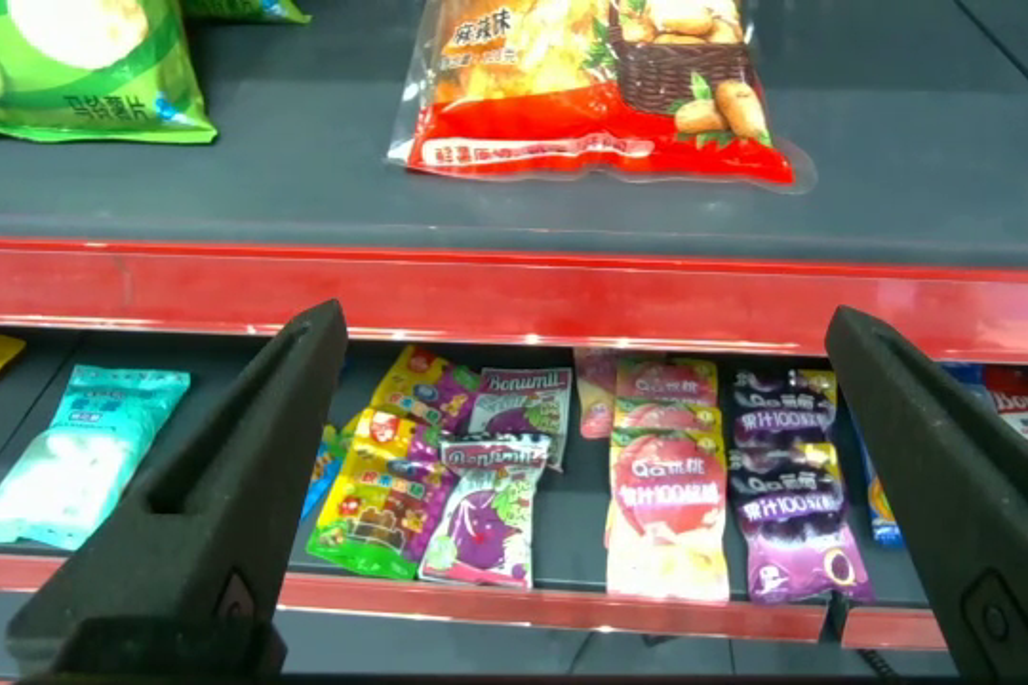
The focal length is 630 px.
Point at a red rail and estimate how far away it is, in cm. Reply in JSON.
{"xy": [545, 286], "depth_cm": 26.4}
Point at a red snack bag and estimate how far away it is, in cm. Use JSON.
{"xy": [591, 86], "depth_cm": 27.3}
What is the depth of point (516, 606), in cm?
58.7
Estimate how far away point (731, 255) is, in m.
0.26
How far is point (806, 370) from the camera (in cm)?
70.6
